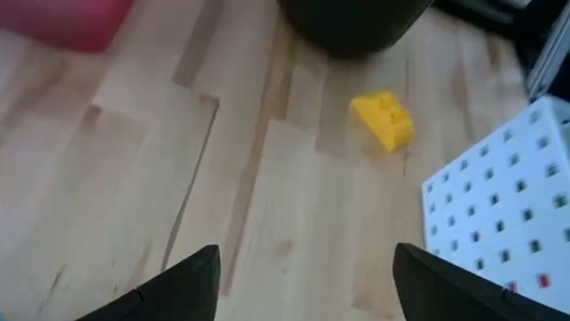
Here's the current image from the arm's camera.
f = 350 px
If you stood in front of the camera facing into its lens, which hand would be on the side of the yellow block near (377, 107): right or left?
Left
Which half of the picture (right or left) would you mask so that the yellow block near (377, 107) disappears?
Right
